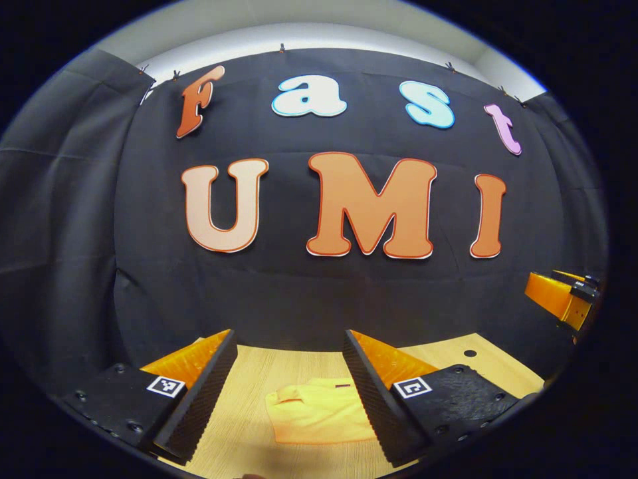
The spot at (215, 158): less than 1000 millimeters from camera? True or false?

true

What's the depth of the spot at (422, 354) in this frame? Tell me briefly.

584 millimeters.

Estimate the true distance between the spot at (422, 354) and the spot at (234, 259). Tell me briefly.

Roughly 752 millimeters in a straight line.

